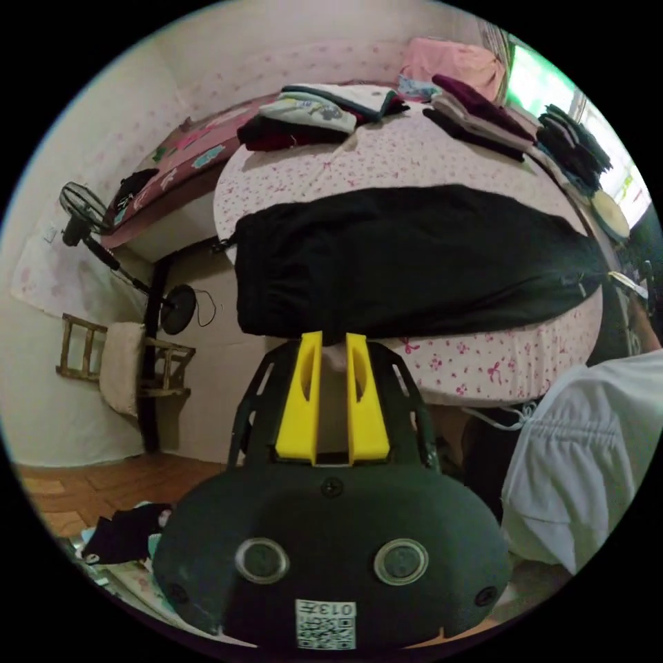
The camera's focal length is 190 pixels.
Pixel (418, 265) or pixel (202, 422), farther from camera? -> pixel (202, 422)
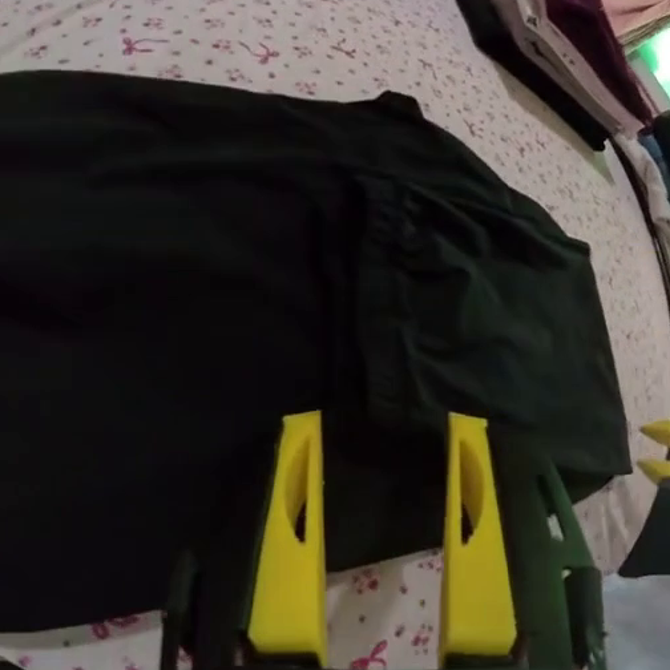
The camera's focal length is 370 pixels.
Pixel (430, 223) or pixel (374, 406), farther from camera? -> pixel (430, 223)
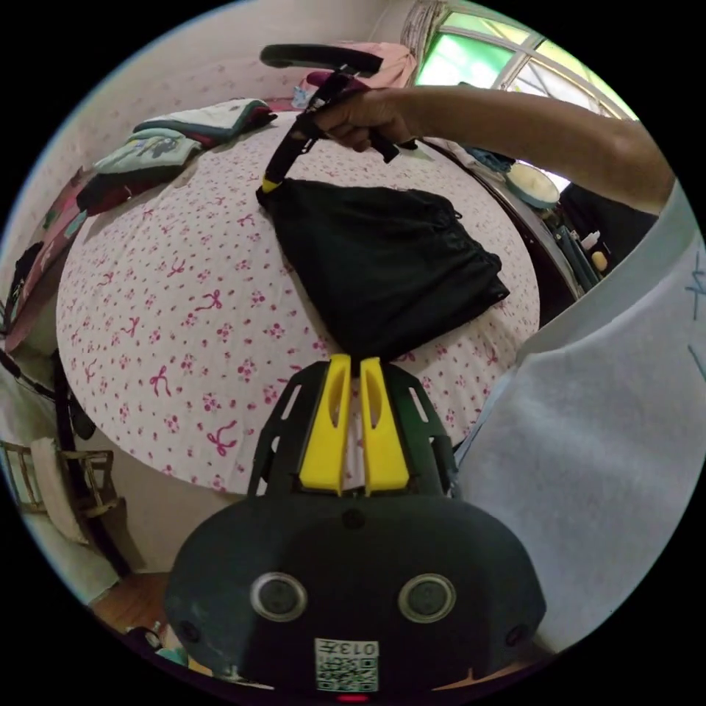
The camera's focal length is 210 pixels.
Pixel (301, 286) or pixel (498, 332), farther from camera? -> pixel (498, 332)
